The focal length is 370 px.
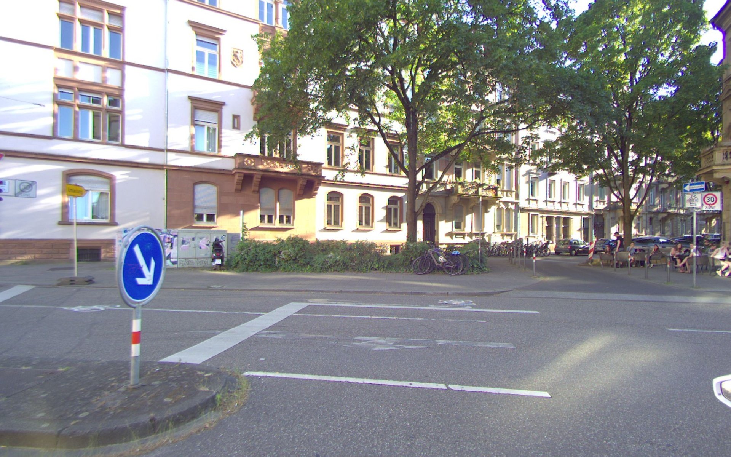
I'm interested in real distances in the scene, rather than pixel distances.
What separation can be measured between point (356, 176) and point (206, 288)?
53.7 feet

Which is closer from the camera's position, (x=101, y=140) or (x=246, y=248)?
(x=246, y=248)

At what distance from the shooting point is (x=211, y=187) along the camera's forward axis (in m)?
21.0

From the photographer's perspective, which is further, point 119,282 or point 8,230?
point 8,230

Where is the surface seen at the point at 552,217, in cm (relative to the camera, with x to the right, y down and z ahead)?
(1824, -133, 3714)

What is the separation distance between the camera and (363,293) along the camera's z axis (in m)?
9.92

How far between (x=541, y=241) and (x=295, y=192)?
2054cm

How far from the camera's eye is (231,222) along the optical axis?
21397 mm

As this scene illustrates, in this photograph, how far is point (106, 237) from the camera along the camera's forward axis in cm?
1847

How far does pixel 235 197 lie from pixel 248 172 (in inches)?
62.5

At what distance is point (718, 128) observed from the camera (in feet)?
64.3

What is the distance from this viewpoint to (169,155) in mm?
19810

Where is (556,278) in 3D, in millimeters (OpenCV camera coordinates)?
(6619, 1589, 13175)

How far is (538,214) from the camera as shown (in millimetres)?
36007

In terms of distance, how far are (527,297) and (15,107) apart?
22259 mm

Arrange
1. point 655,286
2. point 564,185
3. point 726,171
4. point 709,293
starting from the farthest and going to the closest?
point 564,185, point 726,171, point 655,286, point 709,293

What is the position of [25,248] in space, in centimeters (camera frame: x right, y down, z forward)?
(-1548, 75, 1692)

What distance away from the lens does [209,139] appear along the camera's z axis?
21.5 meters

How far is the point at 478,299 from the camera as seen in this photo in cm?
926

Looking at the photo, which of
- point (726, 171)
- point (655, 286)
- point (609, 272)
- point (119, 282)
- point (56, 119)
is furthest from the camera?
point (56, 119)

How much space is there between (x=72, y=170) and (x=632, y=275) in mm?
25082

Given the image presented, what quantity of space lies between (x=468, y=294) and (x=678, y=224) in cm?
5839

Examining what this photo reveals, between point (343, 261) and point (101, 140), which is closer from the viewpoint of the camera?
point (343, 261)
